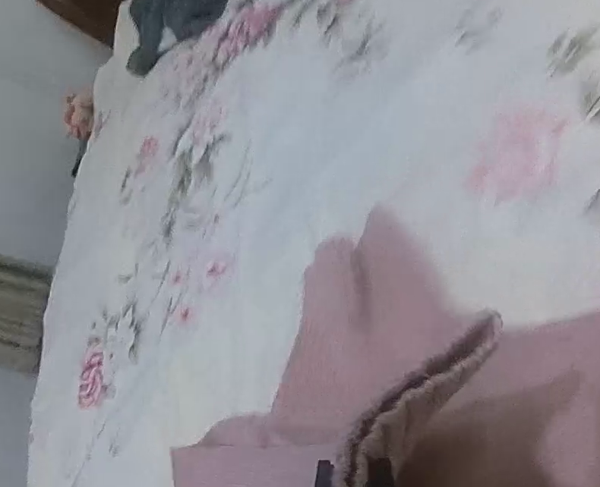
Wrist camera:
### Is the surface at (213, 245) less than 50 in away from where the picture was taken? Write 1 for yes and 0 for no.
1

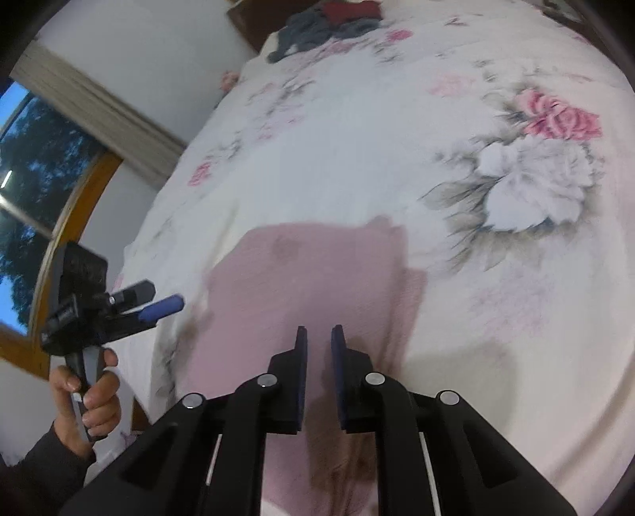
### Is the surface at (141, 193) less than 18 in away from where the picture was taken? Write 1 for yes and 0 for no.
0

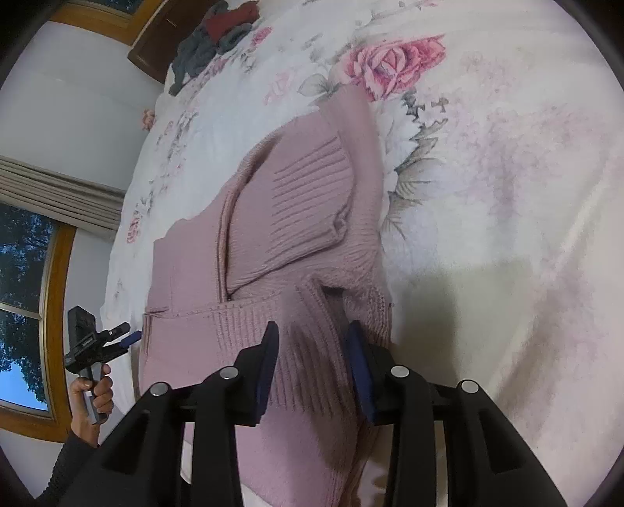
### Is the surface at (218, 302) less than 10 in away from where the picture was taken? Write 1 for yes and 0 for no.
1

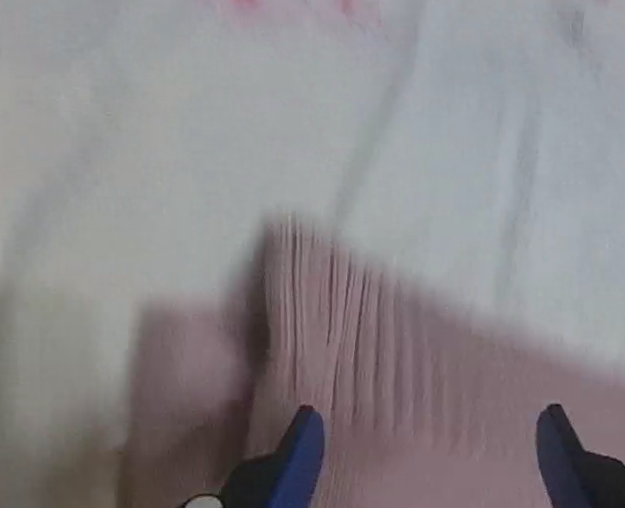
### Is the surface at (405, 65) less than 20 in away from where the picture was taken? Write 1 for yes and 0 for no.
1

